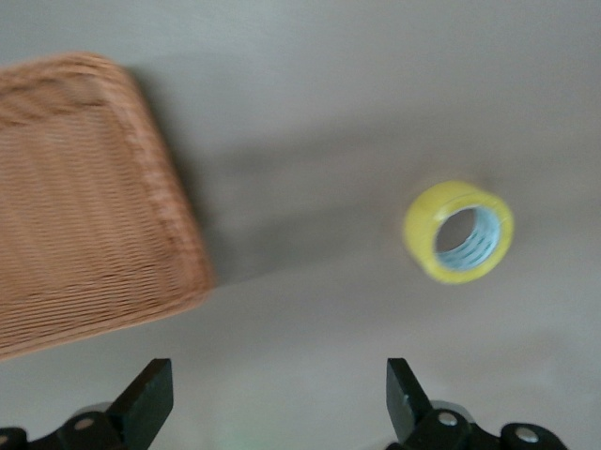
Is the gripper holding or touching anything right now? No, the gripper is open and isn't holding or touching anything.
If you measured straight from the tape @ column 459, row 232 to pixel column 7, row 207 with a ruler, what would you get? 491 millimetres
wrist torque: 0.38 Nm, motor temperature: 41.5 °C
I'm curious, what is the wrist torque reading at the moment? 0.38 Nm
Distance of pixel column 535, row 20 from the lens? 365 millimetres
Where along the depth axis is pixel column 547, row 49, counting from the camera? 376 millimetres
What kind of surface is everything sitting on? A smooth, plain grey surface
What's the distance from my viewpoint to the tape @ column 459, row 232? 443 millimetres
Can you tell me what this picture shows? A woven brown basket and a roll of yellow tape lie on a grey surface, with two black gripper fingers at the bottom edge.
